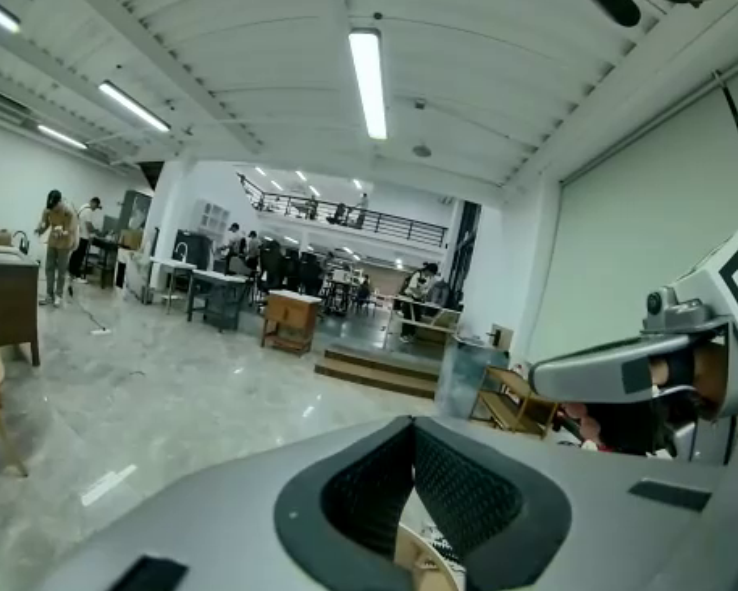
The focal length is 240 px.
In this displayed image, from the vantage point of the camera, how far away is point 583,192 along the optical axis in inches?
58.57

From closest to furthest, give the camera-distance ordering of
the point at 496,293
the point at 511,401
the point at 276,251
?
1. the point at 511,401
2. the point at 496,293
3. the point at 276,251

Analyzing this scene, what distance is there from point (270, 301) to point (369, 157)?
2251 millimetres

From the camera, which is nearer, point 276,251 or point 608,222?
point 608,222

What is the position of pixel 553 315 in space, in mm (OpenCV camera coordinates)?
(1511, 168, 1670)

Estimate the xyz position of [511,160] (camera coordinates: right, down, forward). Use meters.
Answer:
(1.550, -1.546, 2.253)

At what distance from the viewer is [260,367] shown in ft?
8.116

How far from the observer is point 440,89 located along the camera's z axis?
163.3 cm

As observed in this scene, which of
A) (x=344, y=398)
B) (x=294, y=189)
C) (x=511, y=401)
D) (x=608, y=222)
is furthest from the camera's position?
(x=294, y=189)

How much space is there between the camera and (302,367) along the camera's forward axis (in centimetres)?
276.8

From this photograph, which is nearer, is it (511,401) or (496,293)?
(511,401)

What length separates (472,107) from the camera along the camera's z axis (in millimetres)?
1709

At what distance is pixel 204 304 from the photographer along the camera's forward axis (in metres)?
3.800

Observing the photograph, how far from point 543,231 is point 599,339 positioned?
118.2 cm

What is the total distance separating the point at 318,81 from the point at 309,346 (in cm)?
306.9

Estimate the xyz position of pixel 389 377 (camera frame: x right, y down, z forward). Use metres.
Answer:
(0.229, 0.948, 2.738)

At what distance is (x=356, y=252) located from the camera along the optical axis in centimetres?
491.4

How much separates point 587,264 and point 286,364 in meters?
3.071

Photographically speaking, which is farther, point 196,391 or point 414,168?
point 414,168

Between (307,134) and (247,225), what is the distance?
275.0cm

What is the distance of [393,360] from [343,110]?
2955 mm

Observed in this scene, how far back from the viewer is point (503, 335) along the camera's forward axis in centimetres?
213.9

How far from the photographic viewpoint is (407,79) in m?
1.624
